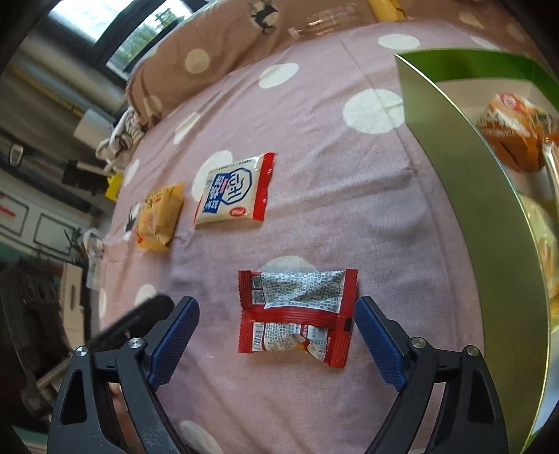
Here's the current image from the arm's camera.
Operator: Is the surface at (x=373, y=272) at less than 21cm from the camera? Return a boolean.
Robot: True
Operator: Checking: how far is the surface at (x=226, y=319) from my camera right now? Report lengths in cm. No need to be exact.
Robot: 17cm
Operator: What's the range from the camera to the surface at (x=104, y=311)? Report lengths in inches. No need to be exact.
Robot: 12in
